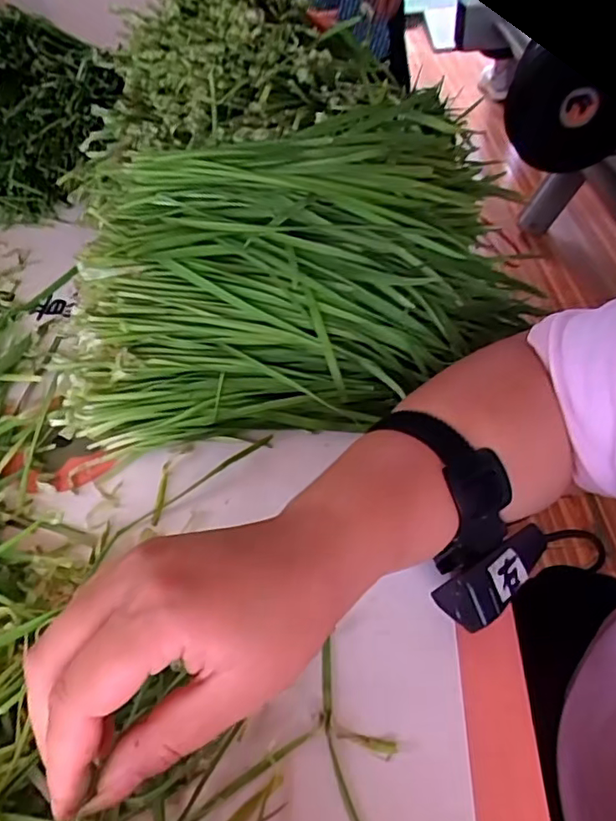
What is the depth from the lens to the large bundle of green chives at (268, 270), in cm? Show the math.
Edge pixels: (55, 414), (537, 309)
Real size across the line of sight ≈ 37.1 cm
Size in pixels = √((537 - 55)² + (414 - 309)²) = 493 px
Focal length ≈ 600 px
Distance = focal length · real size / size in pixels = 600 · 37.1 / 493 = 45.2 cm
